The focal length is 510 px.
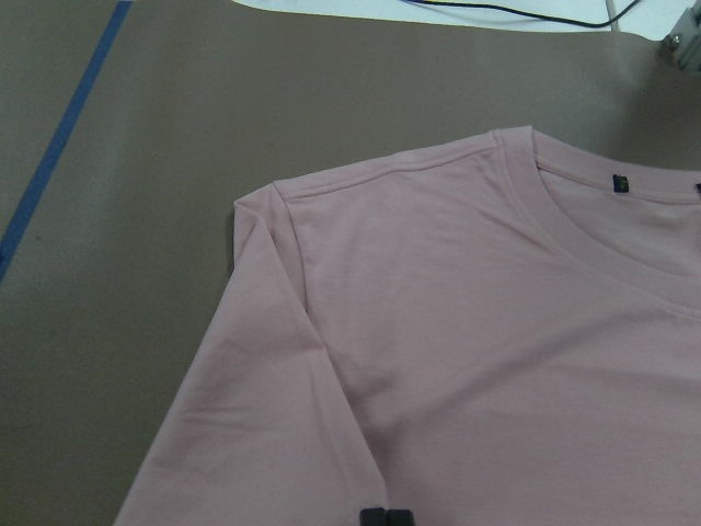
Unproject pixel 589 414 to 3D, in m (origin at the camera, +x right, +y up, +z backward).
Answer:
(0.105, -0.066, -0.224)

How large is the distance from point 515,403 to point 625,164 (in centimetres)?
15.9

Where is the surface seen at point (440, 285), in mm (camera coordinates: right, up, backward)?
(45, -10, -253)

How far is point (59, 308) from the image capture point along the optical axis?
24.5 centimetres

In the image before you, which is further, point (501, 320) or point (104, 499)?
point (501, 320)

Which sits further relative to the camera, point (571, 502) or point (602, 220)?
point (602, 220)

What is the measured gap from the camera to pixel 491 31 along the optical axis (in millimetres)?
343

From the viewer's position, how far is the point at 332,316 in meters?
0.244

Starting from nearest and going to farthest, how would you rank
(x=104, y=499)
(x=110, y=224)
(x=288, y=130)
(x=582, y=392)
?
(x=104, y=499)
(x=582, y=392)
(x=110, y=224)
(x=288, y=130)

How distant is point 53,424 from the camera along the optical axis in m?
0.219

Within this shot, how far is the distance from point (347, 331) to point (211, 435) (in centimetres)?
7.5

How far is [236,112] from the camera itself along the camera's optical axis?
1.001 feet

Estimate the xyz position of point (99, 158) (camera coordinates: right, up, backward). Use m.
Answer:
(-0.142, 0.061, -0.287)

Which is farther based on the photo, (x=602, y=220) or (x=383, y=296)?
(x=602, y=220)

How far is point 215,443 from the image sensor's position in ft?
0.709

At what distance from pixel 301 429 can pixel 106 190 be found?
0.551ft

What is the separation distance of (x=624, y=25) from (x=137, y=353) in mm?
548

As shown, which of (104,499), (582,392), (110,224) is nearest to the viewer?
(104,499)

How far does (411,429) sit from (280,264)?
0.100 meters

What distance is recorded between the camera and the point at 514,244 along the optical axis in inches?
10.40

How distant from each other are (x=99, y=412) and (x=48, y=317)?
5.6cm

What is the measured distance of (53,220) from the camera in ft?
0.878

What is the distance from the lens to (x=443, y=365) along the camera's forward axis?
234 millimetres
